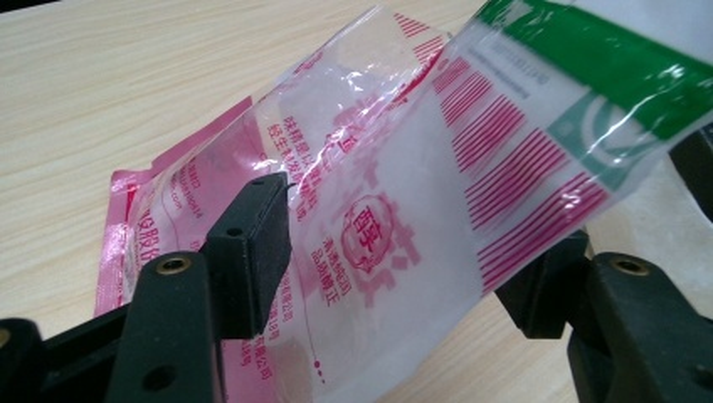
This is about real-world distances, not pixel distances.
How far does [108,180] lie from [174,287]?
0.644 feet

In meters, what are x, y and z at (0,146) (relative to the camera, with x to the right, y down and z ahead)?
(-0.230, -0.036, 0.235)

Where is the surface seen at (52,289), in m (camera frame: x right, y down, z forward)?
(-0.149, 0.043, 0.178)

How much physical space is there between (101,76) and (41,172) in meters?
0.099

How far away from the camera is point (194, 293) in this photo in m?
0.063

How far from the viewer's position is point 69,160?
22.8 centimetres

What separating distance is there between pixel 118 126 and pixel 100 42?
0.119 meters

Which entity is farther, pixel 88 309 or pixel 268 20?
pixel 268 20

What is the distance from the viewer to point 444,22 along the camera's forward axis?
13.29 inches

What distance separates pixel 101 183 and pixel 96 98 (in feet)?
0.291

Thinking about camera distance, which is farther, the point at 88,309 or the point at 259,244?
the point at 88,309

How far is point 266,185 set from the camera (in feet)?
0.310

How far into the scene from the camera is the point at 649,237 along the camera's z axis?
0.635 feet

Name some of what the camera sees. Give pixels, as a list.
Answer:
- bag (370,209)

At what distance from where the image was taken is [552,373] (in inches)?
6.24

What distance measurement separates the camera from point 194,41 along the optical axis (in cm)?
31.3

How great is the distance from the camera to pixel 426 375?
15.8 cm
